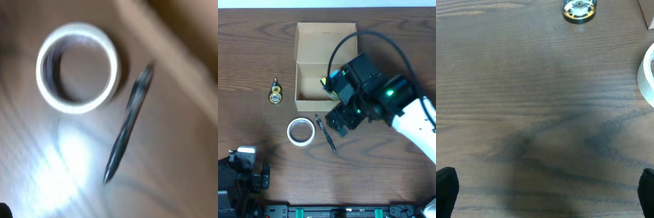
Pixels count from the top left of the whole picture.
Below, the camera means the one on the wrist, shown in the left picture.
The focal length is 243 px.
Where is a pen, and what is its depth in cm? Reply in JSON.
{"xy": [128, 125], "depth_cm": 27.7}
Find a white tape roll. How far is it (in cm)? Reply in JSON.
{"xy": [77, 67], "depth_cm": 28.2}
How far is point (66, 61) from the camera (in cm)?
28.4
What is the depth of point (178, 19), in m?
0.259
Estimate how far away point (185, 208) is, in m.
0.275
